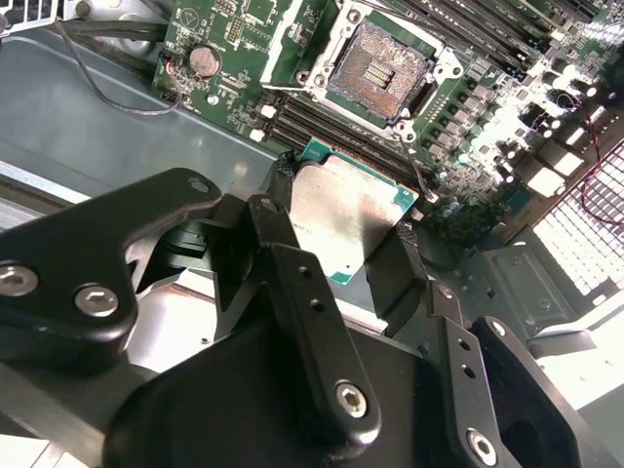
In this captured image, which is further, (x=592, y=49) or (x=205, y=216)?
(x=592, y=49)

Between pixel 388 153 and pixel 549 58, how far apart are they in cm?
12.4

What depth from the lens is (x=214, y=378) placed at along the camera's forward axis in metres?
0.065

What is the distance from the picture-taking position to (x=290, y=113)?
0.290 meters

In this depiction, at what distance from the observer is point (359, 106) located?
28.8 centimetres

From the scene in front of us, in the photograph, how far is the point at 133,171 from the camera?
0.215 m

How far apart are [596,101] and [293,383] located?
31.9 centimetres

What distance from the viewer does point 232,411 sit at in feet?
0.201

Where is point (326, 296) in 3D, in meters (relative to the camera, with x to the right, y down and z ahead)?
(0.003, 0.014, 0.084)

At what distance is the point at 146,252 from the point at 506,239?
1.009 ft

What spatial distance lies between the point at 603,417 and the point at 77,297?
0.737 m

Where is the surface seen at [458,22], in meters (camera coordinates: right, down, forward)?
(0.098, -0.139, 0.253)

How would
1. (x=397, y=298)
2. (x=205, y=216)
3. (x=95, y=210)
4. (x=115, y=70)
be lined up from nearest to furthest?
1. (x=95, y=210)
2. (x=205, y=216)
3. (x=397, y=298)
4. (x=115, y=70)

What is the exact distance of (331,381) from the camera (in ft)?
0.212

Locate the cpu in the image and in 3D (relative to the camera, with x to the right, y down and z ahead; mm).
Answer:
[346, 210], at (14, -9, 153)

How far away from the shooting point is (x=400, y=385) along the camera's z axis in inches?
3.21

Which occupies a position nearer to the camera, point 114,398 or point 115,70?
point 114,398

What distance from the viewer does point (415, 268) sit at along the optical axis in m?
0.135
